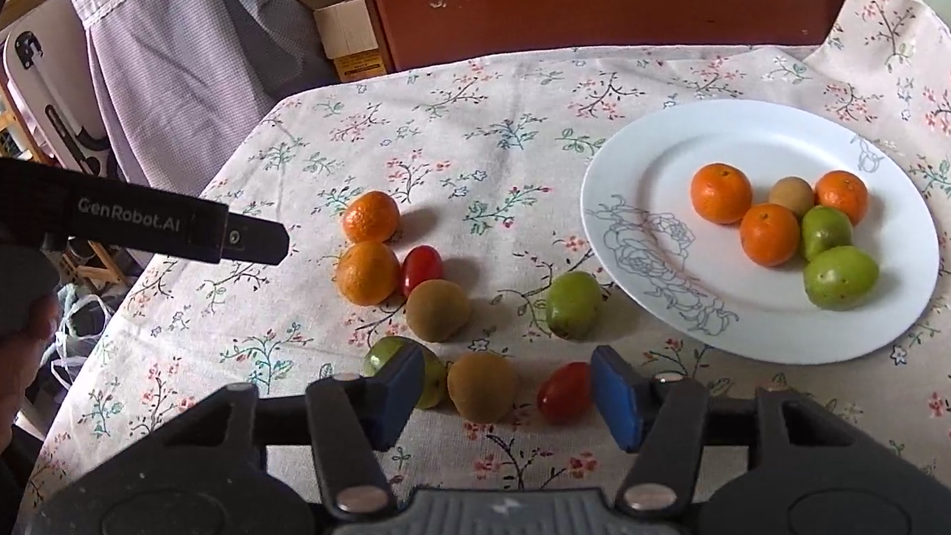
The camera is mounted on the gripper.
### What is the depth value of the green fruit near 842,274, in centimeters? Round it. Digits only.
17

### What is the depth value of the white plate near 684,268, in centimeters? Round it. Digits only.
22

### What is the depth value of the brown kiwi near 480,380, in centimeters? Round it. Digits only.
18

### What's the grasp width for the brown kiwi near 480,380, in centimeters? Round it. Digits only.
3

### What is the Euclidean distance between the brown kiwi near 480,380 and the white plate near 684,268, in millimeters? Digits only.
113

